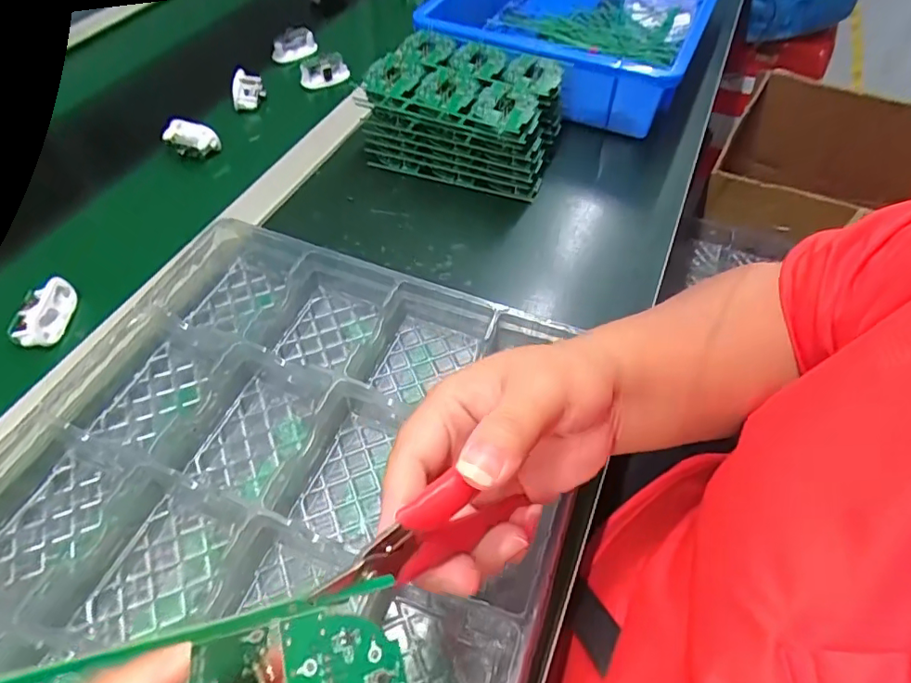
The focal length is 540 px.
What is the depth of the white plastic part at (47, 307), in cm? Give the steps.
Edges: (62, 277), (21, 347)
Real size ≈ 6.3 cm
Size in the image = sqrt((62 - 21)^2 + (347 - 277)^2) = 81 px
Depth = focal length * real size / size in the image = 540 * 6.3 / 81 = 42.0 cm
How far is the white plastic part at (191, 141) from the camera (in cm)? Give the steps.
Edges: (161, 134), (221, 147)
Real size ≈ 6.3 cm
Size in the image = sqrt((221 - 161)^2 + (147 - 134)^2) = 61 px
Depth = focal length * real size / size in the image = 540 * 6.3 / 61 = 55.8 cm
